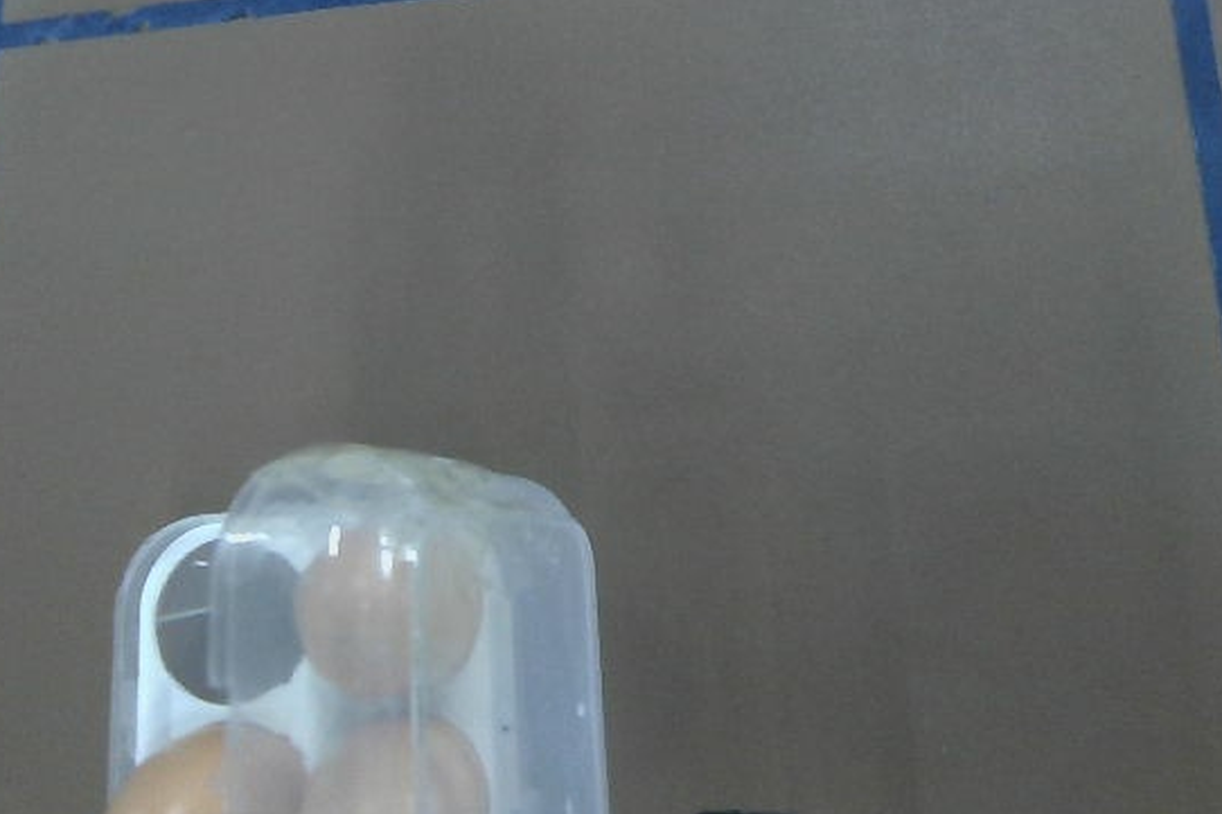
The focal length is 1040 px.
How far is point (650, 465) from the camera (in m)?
0.298
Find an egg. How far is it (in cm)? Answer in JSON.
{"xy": [379, 799], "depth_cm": 17.5}
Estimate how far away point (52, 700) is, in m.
0.311
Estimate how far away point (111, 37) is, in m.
0.363
